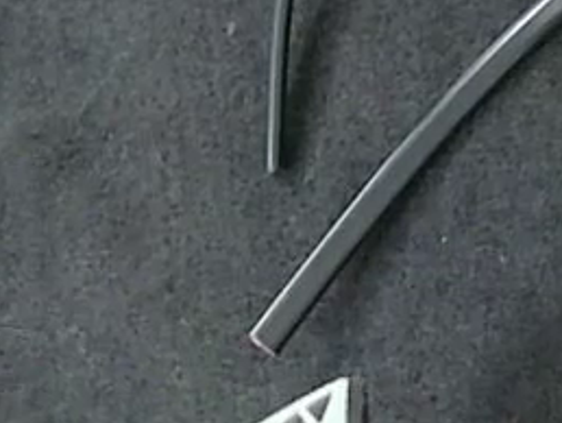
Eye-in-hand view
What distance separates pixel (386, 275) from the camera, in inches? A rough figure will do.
6 inches
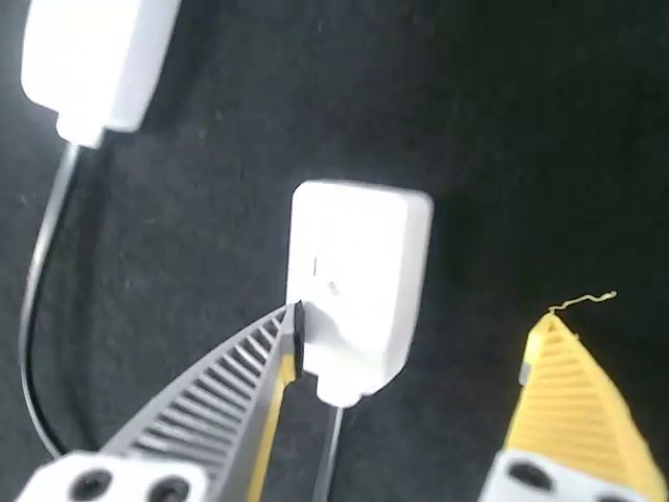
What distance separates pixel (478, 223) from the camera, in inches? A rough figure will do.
5 inches
